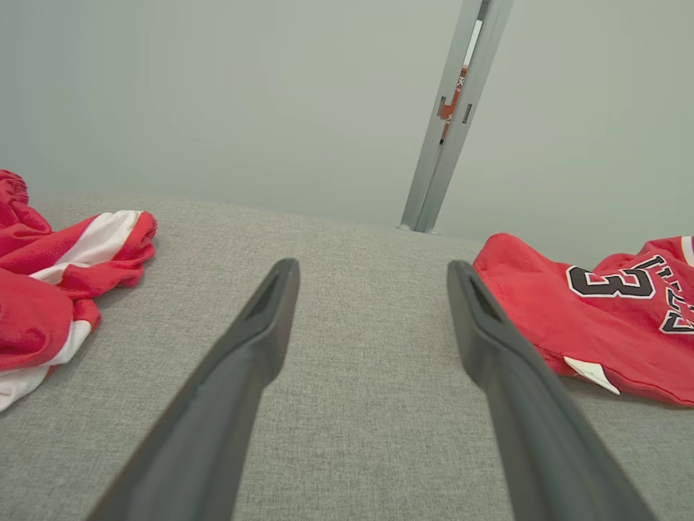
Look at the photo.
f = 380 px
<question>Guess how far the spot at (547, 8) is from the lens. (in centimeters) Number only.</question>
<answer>58.0</answer>
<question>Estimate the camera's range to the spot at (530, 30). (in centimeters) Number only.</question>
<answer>59.7</answer>
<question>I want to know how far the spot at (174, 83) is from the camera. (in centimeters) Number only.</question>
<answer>62.6</answer>
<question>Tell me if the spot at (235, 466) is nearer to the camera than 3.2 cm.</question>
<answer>No.</answer>
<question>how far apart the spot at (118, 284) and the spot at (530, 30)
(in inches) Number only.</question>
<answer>27.6</answer>
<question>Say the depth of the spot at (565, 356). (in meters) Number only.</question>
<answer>0.244</answer>
